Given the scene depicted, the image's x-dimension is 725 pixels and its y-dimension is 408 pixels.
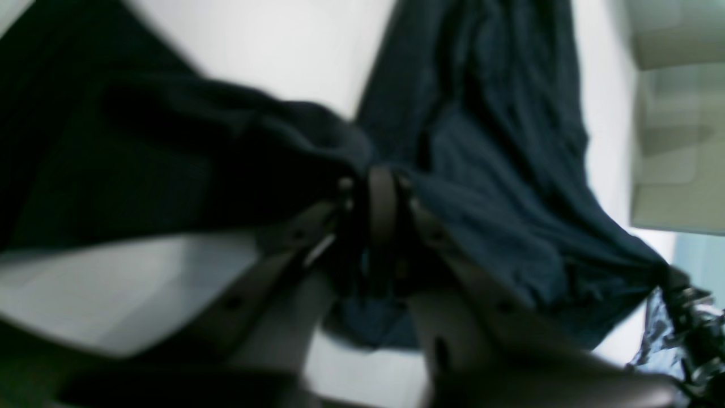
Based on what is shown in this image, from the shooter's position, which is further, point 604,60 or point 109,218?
point 604,60

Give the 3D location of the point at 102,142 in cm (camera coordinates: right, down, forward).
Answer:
(-9.5, -2.3, 10.8)

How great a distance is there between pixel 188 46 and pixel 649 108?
910 millimetres

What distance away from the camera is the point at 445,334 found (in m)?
0.075

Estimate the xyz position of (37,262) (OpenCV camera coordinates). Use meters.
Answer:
(-0.116, 0.019, 0.106)

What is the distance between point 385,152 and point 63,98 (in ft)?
0.466

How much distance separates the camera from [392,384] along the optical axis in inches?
8.86

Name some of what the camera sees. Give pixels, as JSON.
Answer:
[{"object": "t-shirt", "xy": [498, 170]}]

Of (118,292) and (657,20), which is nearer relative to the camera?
(118,292)

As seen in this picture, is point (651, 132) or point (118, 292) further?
point (651, 132)

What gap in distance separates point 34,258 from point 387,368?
0.200m

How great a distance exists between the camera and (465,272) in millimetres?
71

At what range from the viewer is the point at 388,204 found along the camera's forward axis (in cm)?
10.3

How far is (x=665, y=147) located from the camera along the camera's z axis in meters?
0.650

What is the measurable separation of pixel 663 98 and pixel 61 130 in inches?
38.23

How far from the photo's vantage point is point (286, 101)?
0.148 meters

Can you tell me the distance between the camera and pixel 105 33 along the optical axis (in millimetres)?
111

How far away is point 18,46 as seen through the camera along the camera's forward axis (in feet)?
0.323
